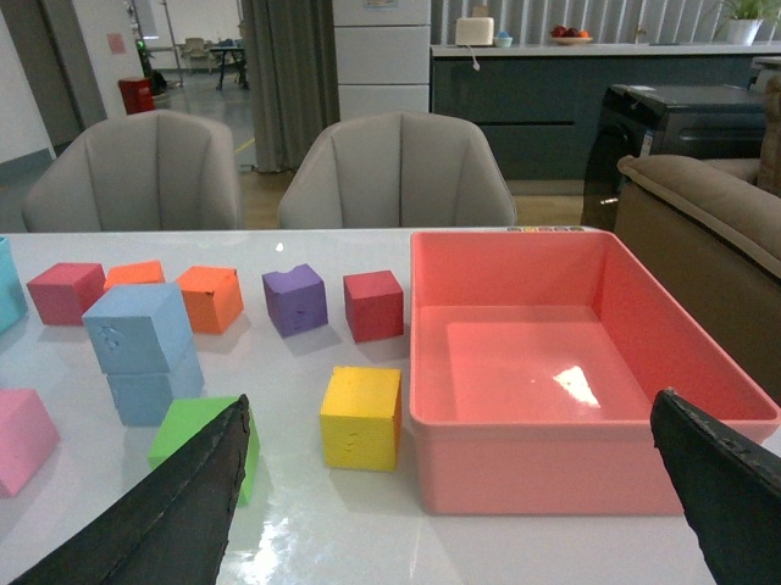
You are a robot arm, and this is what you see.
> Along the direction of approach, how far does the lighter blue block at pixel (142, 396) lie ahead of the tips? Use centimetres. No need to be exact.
26
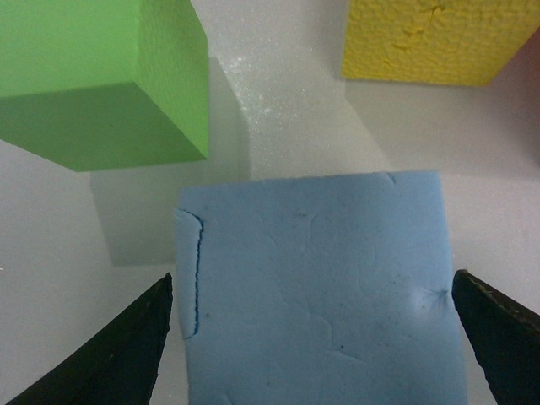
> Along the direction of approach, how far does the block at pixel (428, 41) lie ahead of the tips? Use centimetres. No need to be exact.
6
